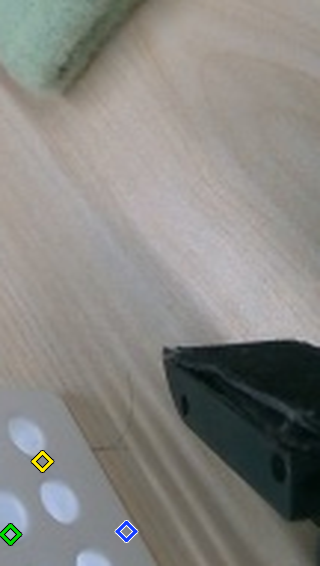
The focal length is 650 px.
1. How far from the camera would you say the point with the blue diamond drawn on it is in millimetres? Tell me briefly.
143 millimetres, roughly.
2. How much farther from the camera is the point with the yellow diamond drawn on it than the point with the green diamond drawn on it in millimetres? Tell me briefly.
Roughly 20 millimetres farther from the camera.
